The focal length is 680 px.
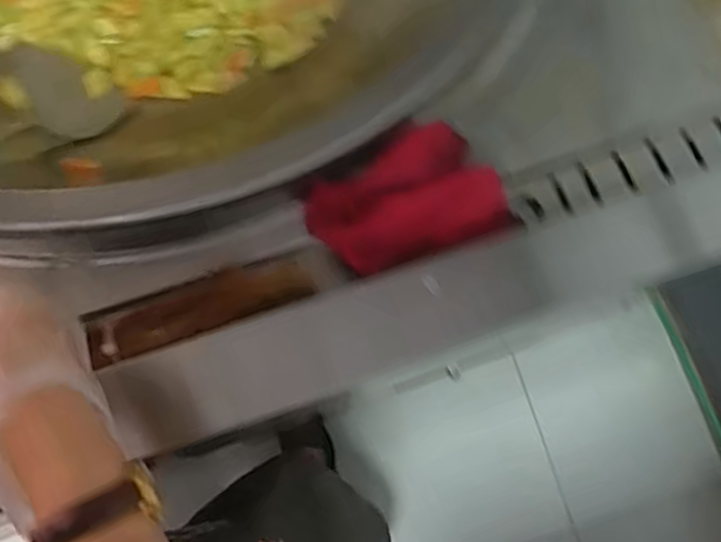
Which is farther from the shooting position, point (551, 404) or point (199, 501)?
point (551, 404)

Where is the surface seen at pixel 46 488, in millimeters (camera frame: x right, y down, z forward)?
(-132, 91, 287)

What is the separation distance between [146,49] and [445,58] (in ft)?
1.36

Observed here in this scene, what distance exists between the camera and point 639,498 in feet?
3.51

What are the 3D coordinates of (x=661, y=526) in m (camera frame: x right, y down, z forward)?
(0.457, 0.387, 1.037)

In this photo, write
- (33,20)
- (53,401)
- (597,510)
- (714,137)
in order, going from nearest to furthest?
(53,401), (714,137), (33,20), (597,510)

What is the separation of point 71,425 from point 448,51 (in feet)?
1.33

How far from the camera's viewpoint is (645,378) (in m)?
1.11

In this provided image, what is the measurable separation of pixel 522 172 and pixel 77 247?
1.241ft

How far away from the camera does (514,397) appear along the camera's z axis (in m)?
1.24

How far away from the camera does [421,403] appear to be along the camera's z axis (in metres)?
1.31

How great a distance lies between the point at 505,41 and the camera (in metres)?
0.59

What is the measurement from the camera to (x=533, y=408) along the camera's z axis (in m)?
1.19

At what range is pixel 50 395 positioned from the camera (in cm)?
30.1

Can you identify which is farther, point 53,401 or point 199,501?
point 199,501

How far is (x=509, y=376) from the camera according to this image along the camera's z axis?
49.67 inches

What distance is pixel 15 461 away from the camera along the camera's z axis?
0.29m

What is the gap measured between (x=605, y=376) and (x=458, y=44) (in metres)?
0.77

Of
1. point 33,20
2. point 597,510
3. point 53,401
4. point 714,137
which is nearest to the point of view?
point 53,401

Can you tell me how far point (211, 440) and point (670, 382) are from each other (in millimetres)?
868

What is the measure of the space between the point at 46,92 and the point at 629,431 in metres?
0.97

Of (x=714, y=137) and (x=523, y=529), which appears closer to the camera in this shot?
(x=714, y=137)

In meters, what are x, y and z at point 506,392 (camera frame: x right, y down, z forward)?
(0.268, 0.223, 1.251)
